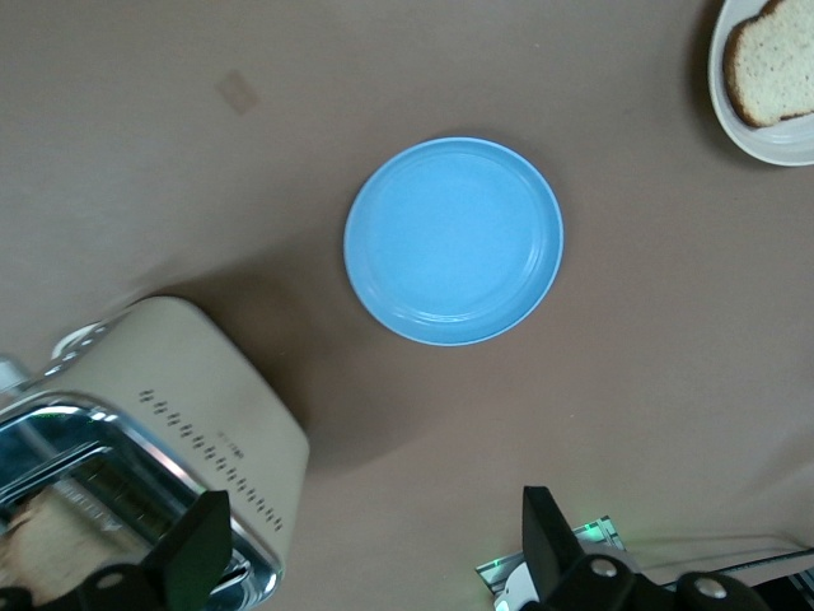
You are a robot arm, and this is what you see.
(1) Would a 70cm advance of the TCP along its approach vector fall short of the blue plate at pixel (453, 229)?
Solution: No
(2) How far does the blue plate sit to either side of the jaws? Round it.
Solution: 5cm to the right
